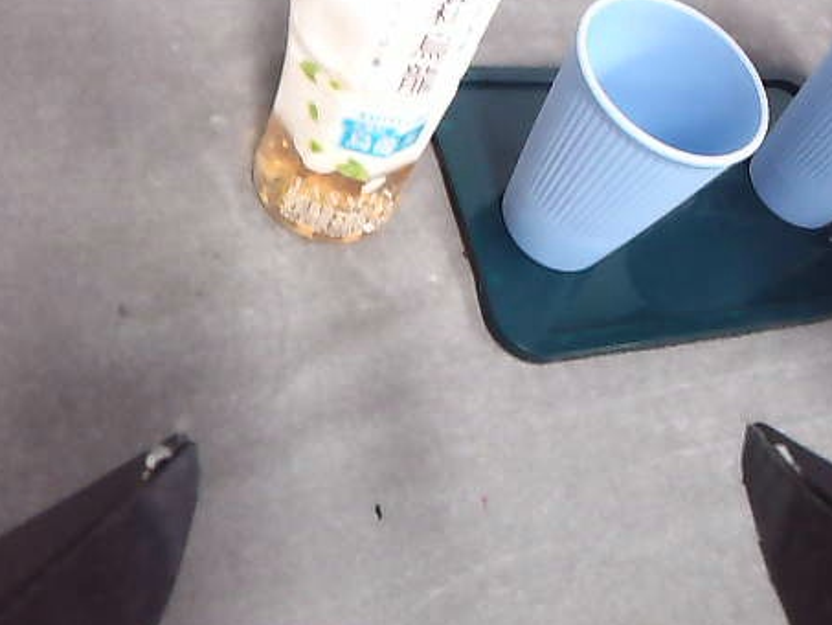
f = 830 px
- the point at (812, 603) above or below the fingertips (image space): below
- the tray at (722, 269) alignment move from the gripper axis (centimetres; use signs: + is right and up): +12.6, -8.5
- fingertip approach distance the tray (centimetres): 28.9
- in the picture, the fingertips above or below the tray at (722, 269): below
